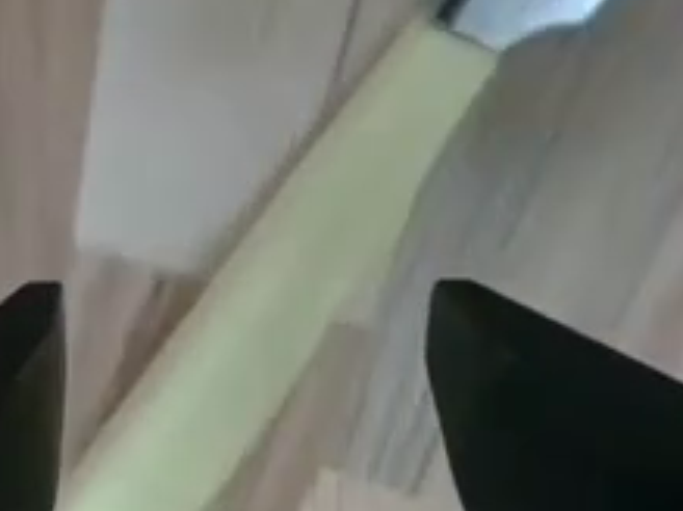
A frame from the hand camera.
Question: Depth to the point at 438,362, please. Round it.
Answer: around 11 cm

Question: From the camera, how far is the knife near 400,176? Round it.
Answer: around 13 cm

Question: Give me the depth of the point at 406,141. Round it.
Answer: around 13 cm

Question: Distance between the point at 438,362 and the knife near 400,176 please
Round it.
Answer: around 3 cm

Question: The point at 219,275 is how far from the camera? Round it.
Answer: around 14 cm

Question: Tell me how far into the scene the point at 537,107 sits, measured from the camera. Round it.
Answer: around 12 cm

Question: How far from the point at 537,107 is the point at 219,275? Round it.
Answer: around 5 cm

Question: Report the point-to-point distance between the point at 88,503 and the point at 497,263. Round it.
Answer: around 9 cm

